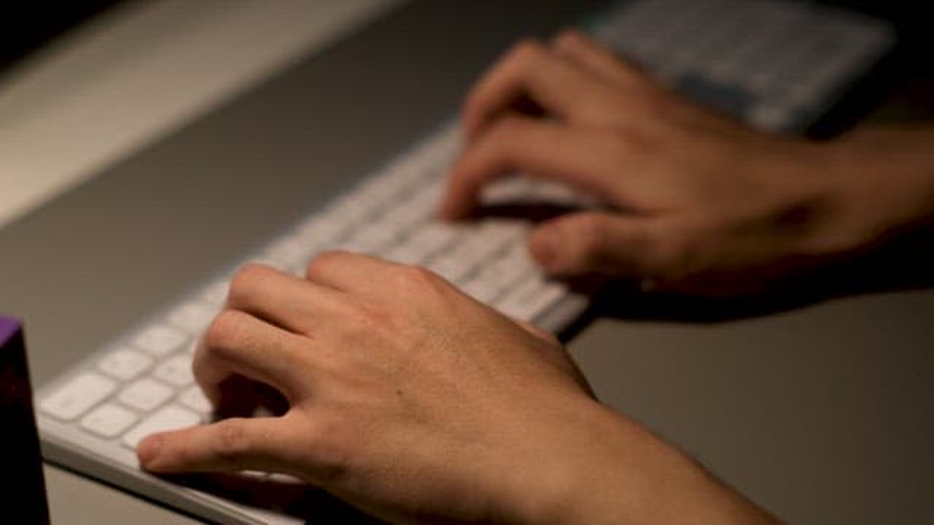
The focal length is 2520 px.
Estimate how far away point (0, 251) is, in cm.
68.4
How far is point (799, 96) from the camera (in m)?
0.759
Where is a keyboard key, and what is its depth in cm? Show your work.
Location: (161, 423)
Edge pixels: (123, 438), (194, 413)
Size in pixels = √((194 - 123)² + (438 - 413)²) = 75 px
Actual size ≈ 1.8 cm
Depth = focal length · actual size / size in pixels = 2520 · 1.8 / 75 = 60.5 cm
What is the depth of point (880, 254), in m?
0.695
